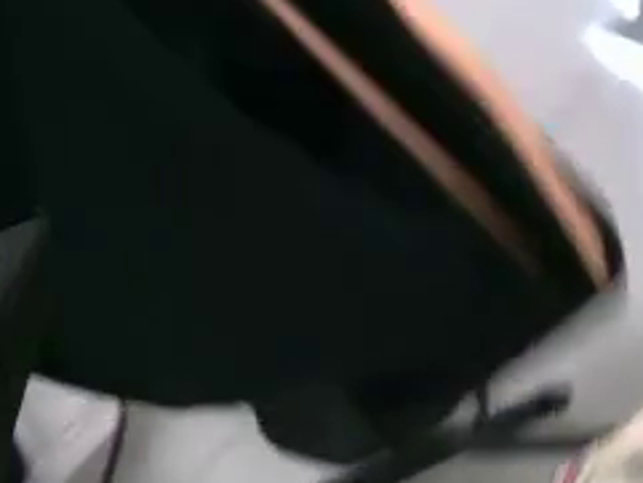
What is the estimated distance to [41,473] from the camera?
818 mm

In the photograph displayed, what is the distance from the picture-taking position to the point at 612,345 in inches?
52.13

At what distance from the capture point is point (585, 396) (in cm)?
128.8

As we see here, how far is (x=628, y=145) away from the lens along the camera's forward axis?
55.43 inches

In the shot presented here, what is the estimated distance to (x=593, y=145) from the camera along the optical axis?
1.390 m

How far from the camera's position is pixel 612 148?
4.590 ft

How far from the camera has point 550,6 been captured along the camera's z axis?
55.95 inches
